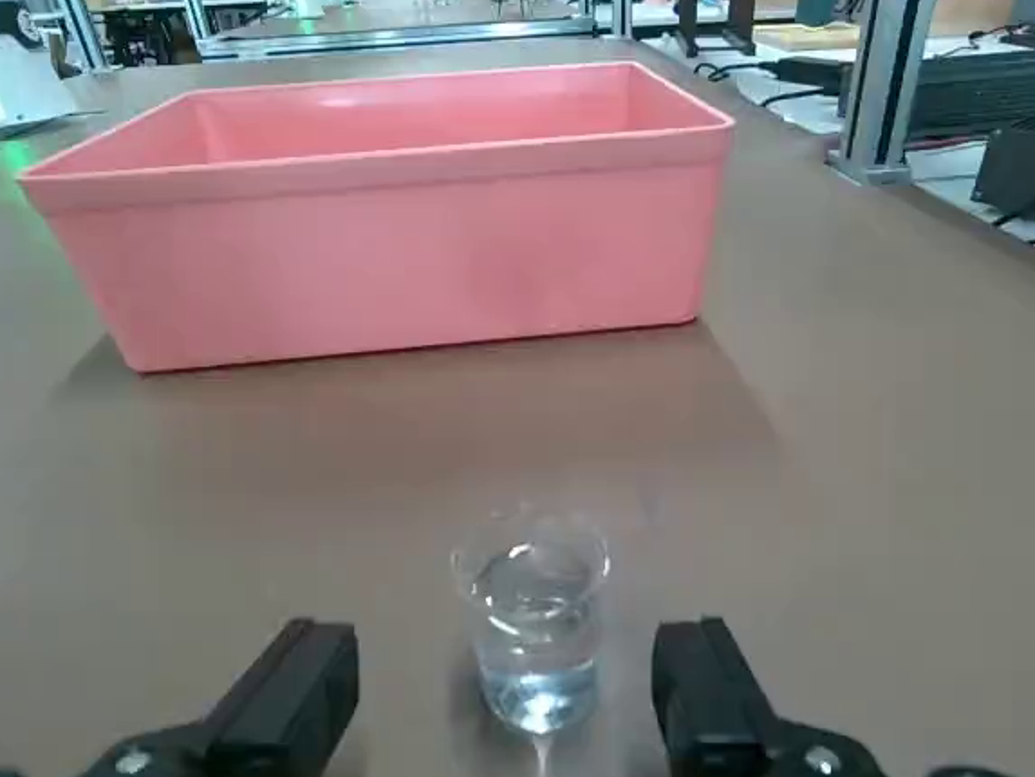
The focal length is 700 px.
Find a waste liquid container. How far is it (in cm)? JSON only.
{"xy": [387, 203], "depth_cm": 31.4}
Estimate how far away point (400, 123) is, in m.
0.51
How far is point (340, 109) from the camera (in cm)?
50.2
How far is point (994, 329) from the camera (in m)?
0.36
